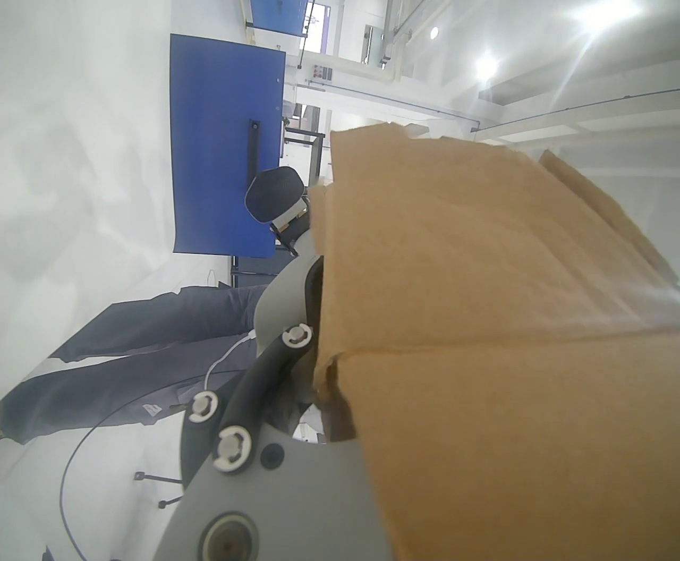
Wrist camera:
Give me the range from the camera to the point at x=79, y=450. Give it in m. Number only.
1.057

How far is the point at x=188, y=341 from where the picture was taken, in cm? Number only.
79.0

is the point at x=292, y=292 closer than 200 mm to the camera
yes

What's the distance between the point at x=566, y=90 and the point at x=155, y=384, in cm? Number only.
578.0

